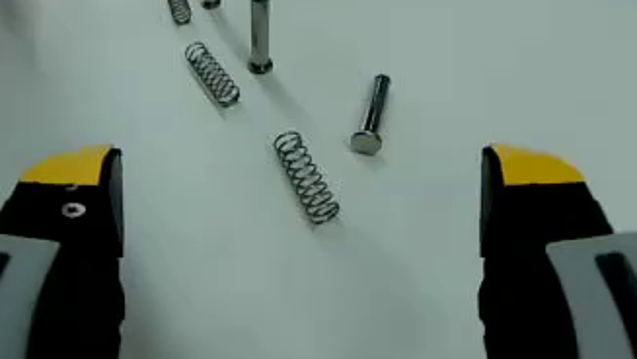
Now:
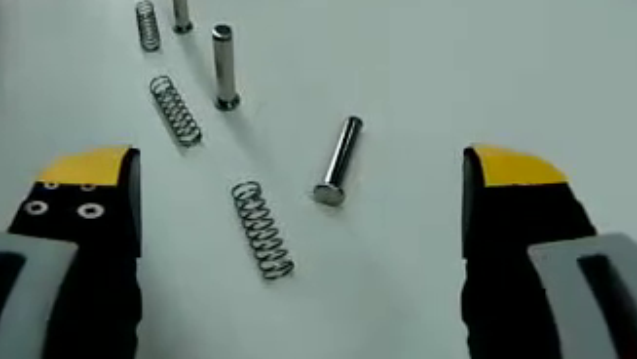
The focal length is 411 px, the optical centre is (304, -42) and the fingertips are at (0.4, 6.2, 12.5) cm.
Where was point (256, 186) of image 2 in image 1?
[297, 136]
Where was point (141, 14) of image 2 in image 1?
out of view
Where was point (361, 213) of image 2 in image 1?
[391, 170]
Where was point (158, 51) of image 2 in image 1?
[190, 24]
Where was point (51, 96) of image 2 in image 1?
[85, 67]
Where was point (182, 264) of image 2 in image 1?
[215, 223]
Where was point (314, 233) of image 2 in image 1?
[353, 181]
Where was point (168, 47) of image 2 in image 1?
[199, 20]
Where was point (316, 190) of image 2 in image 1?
[354, 138]
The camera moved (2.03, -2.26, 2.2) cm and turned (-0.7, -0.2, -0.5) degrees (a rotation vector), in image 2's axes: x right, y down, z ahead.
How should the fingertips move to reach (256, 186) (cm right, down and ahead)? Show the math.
Same point in image 1: (297, 136)
Lens distortion: too large to triangulate
Depth by eye: about 19.5 cm
Right of the camera: about -2.6 cm
Down from the camera: about 12.2 cm
From the fingertips = (right, down, depth) - fingertips = (-2.6, 12.2, 19.5) - (0.4, 6.2, 12.5) = (-3.0, 6.0, 7.0) cm
Is that point where the fingertips would close? no
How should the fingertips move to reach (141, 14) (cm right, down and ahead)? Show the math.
Same point in image 1: out of view, so can't triangulate
Depth by eye: about 30.6 cm
Right of the camera: about -12.9 cm
Down from the camera: about 4.4 cm
From the fingertips = (right, down, depth) - fingertips = (-12.9, 4.4, 30.6) - (0.4, 6.2, 12.5) = (-13.3, -1.8, 18.1) cm
Is that point where the fingertips would close? no
